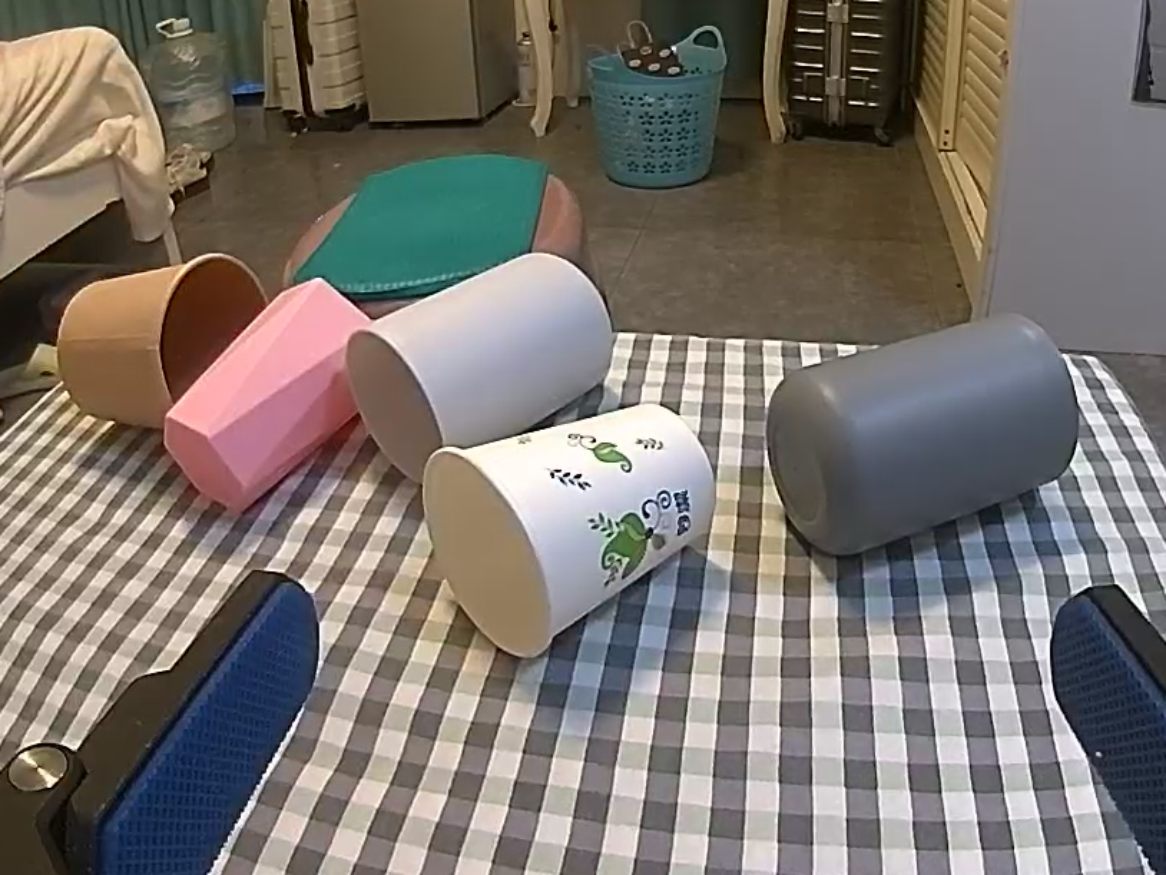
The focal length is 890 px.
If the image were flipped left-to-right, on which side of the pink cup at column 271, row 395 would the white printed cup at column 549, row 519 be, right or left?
Left.
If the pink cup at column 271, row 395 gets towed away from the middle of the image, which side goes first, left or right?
Left.
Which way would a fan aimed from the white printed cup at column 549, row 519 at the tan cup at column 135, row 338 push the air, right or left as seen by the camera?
Left.
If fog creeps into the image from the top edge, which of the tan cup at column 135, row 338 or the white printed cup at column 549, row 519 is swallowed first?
The tan cup.
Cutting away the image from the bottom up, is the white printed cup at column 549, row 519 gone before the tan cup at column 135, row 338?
Yes.
